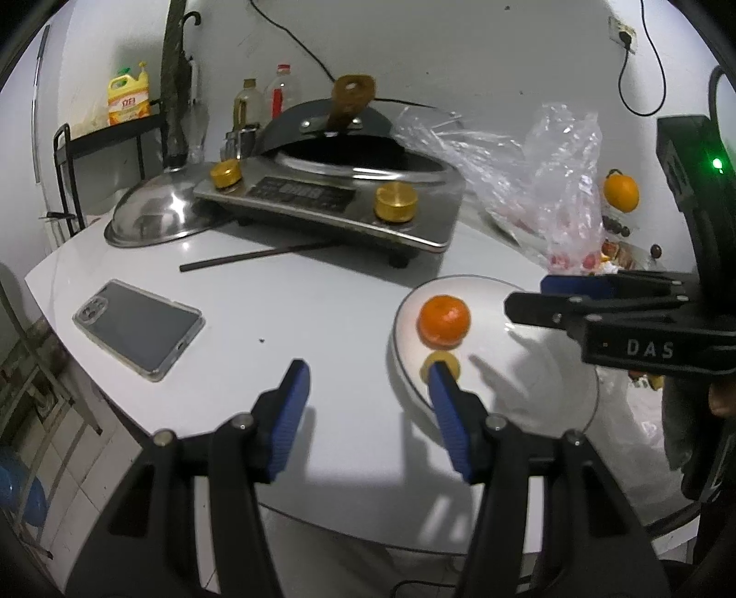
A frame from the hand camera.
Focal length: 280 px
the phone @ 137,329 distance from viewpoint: 19 cm
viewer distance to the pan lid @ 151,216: 34 cm
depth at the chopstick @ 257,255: 30 cm
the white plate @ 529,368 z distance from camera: 21 cm
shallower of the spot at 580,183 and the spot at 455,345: The spot at 455,345
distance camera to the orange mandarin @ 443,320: 20 cm
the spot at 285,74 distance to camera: 51 cm
